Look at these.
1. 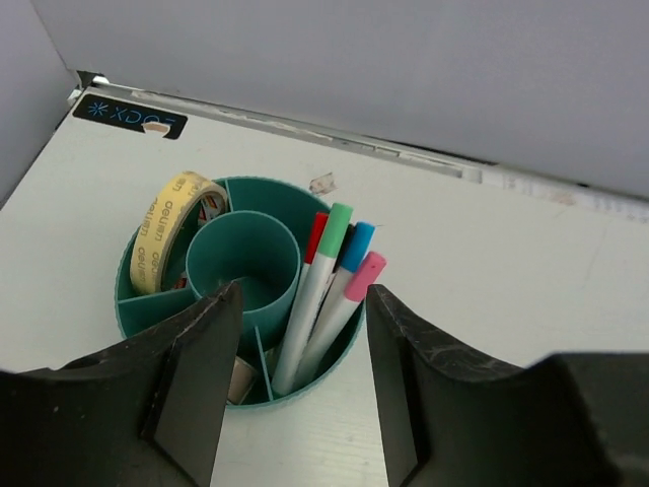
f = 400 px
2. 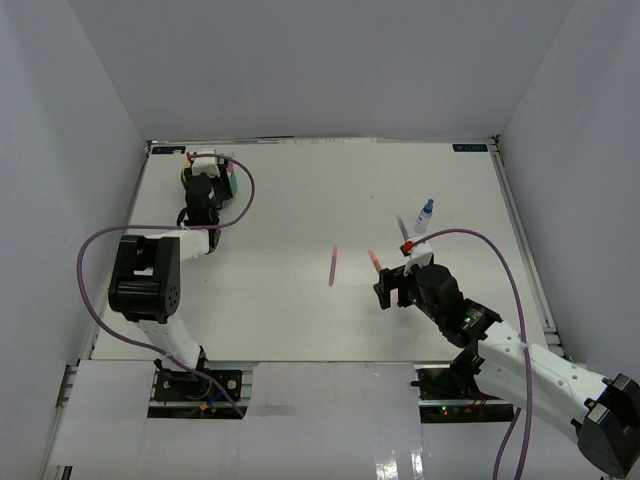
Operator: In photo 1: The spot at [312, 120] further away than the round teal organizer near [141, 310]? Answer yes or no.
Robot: Yes.
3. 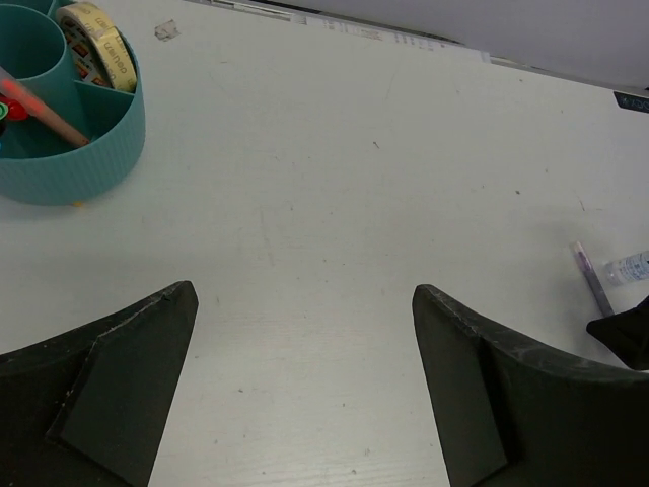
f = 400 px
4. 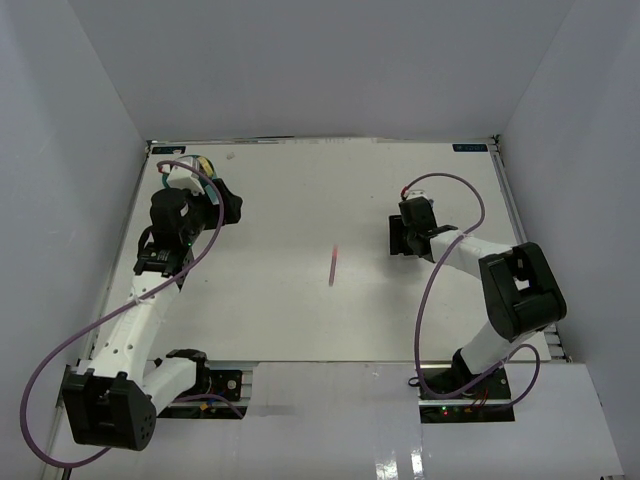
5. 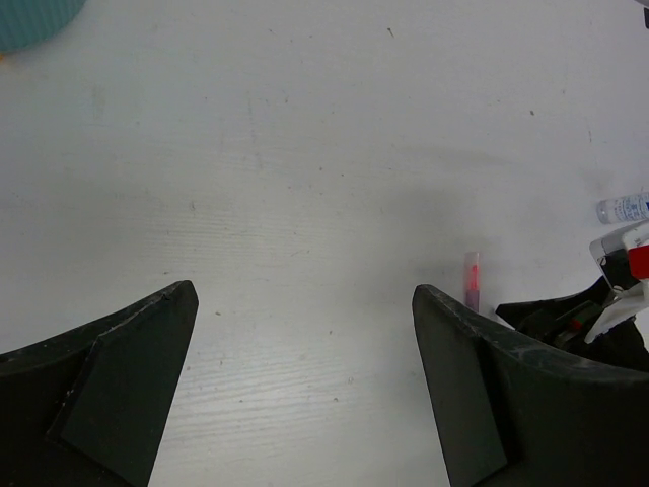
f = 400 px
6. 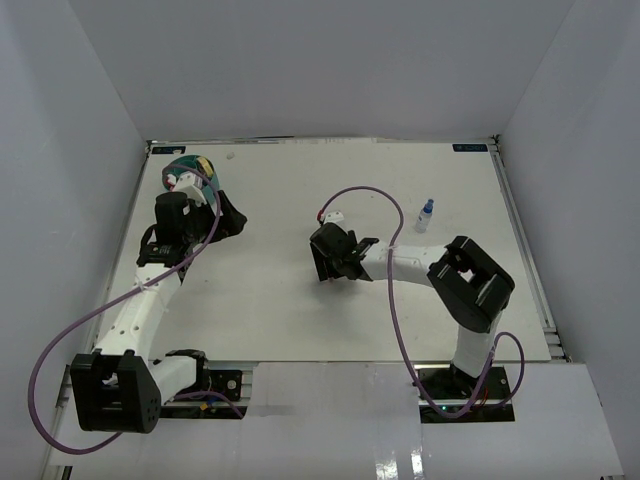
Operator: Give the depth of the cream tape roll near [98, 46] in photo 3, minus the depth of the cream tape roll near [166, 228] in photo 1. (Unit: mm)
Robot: 53
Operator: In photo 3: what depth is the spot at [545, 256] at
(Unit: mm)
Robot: 498
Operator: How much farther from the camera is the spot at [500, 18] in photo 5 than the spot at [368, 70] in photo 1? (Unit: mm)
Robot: 70
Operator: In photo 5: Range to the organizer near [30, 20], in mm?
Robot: 219
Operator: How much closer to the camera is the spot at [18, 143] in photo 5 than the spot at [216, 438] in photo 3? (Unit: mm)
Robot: 73
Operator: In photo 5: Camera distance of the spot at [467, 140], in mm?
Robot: 417
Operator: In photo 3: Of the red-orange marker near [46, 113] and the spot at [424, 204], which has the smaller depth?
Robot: red-orange marker near [46, 113]
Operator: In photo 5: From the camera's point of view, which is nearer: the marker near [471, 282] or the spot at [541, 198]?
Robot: marker near [471, 282]
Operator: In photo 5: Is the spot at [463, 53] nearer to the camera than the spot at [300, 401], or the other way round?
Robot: spot at [300, 401]
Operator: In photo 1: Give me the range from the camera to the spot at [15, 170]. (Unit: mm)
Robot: 396
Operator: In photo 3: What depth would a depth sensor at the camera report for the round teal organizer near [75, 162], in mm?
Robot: 276
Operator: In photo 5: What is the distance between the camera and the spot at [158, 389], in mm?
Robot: 120
